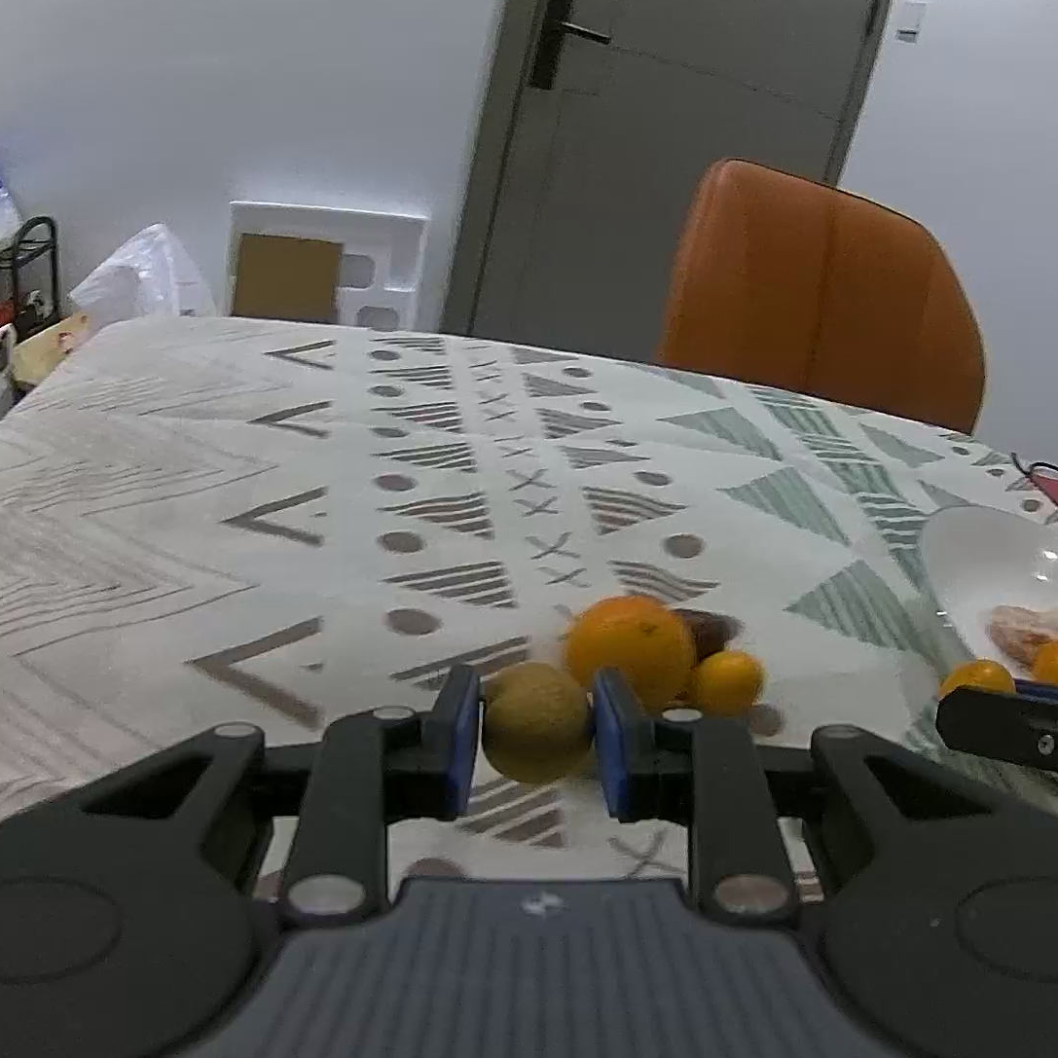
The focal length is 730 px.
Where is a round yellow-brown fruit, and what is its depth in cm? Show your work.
Location: (536, 721)
Opposite edges: (536, 661), (536, 784)
Span in the image = 784 - 661 = 123 px
Physical span ≈ 2.4 cm
Depth = focal length · physical span / span in the image = 730 · 2.4 / 123 = 14.2 cm
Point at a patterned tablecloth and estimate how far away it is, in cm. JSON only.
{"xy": [160, 544], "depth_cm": 25.6}
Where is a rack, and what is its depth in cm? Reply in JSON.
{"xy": [46, 254], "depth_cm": 138.7}
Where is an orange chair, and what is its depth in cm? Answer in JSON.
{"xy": [826, 291], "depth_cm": 79.1}
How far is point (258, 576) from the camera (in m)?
0.253
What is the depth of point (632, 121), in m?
1.480
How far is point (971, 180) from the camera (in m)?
1.141
